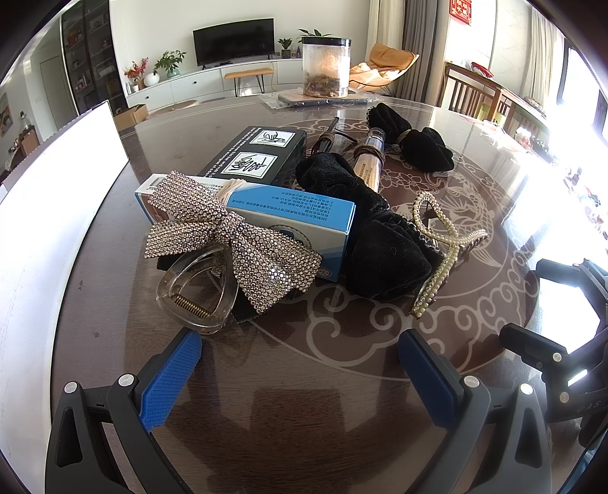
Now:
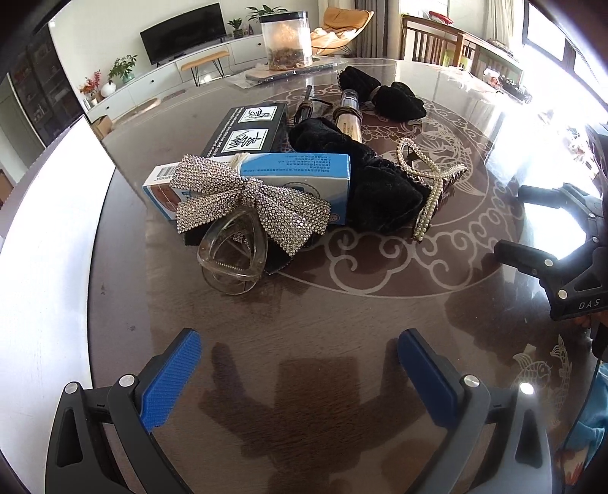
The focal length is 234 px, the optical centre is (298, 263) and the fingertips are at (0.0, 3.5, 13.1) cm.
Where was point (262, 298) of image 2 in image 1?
[230, 343]
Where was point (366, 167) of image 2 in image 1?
[373, 221]
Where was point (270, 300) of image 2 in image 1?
[236, 349]
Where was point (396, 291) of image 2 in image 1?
[377, 369]
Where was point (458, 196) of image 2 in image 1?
[472, 264]
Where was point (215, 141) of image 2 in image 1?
[220, 159]
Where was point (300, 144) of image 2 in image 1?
[305, 181]
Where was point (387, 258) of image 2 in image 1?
[376, 329]
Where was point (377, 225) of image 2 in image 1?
[371, 292]
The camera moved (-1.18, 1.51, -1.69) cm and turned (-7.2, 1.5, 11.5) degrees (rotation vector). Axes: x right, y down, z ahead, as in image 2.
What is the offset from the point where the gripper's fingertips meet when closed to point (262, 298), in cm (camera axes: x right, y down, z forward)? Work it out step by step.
Match in image 1: (230, 343)
Lens distortion: too large to triangulate
Depth: about 13.4 cm
Right of the camera = (x - centre x) * depth / focal length = (262 - 298) * 13.4 / 234 = -2.1 cm
Down from the camera = (y - centre y) * depth / focal length = (298 - 263) * 13.4 / 234 = 2.0 cm
Offset = (right, down, depth) - fingertips = (-2.1, 2.0, 13.4) - (0.0, 3.5, 13.1) = (-2.1, -1.5, 0.3) cm
Between the fingers? maybe
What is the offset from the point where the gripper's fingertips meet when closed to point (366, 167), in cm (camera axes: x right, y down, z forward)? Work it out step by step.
Match in image 1: (373, 221)
Lens distortion: too large to triangulate
Depth: about 12.4 cm
Right of the camera: about 4.0 cm
Down from the camera: about -5.6 cm
Offset = (right, down, depth) - fingertips = (4.0, -5.6, 12.4) - (0.0, 3.5, 13.1) = (4.0, -9.1, -0.7) cm
Between the fingers? no
